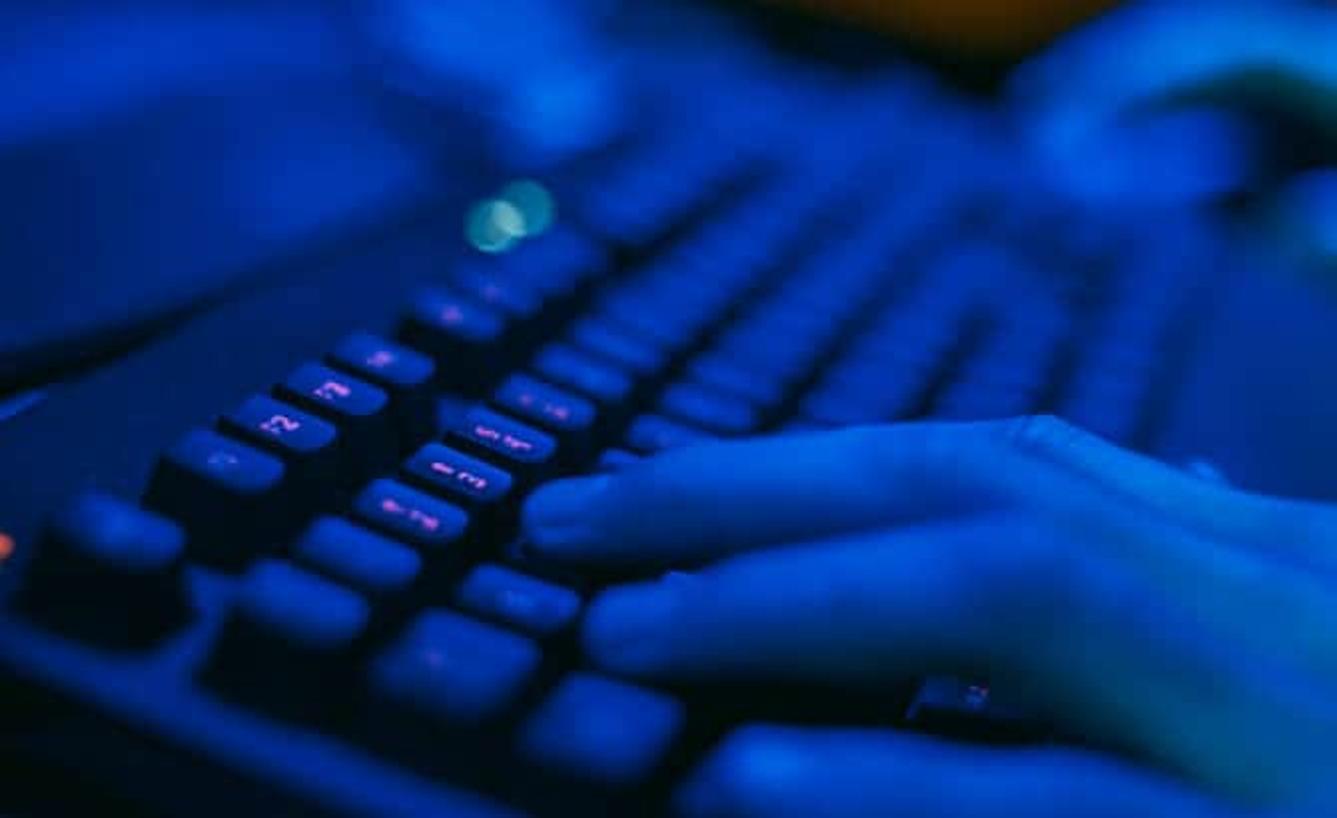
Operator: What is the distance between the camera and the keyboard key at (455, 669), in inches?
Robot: 9.4 in
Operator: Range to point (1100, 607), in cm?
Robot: 24.7 cm
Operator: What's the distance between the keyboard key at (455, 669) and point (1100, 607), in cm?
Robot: 7.2 cm
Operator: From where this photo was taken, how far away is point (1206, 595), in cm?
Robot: 26.5 cm
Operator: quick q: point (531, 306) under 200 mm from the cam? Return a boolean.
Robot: False
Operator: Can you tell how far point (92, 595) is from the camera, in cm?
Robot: 24.0 cm
